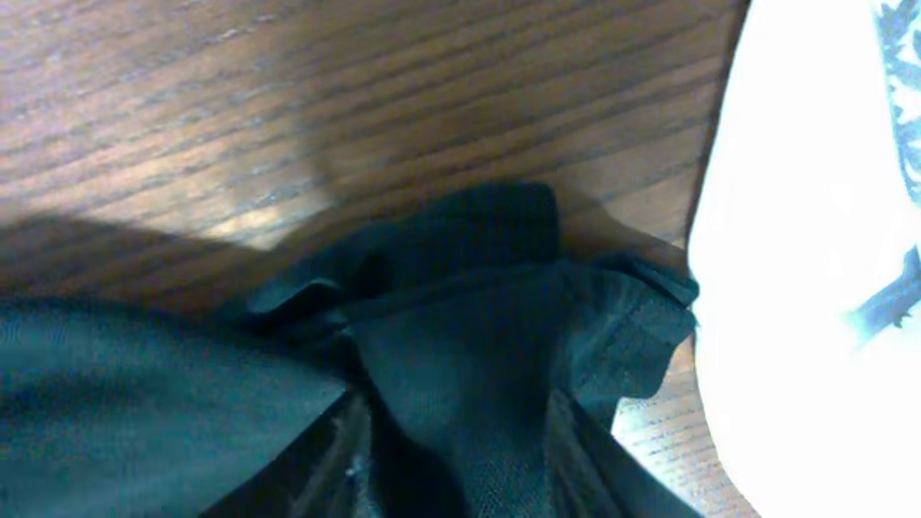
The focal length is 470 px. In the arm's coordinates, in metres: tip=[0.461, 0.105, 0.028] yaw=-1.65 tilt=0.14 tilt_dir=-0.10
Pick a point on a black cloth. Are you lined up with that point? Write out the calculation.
Black cloth: at (475, 331)
Spot straight below the gripper: (455, 412)
Offset right in the picture: about 0.005 m
Offset up in the picture: about 0.014 m
Picture right, in the arm's axes = (cos(yaw), sin(yaw)) = (cos(-1.65), sin(-1.65)) = (-0.079, -0.997)
Picture up, in the arm's axes = (-sin(yaw), cos(yaw)) = (0.997, -0.079)
Move = offset right * picture right + offset up * picture up = 0.005 * (-0.079, -0.997) + 0.014 * (0.997, -0.079) = (0.014, -0.006) m
Target = tip + move = (0.461, 0.105) + (0.014, -0.006) = (0.475, 0.099) m
Length of the move = sqrt(0.014^2 + (-0.006)^2) = 0.015 m
Lined up (within 0.02 m)? 0.015 < 0.02, so yes
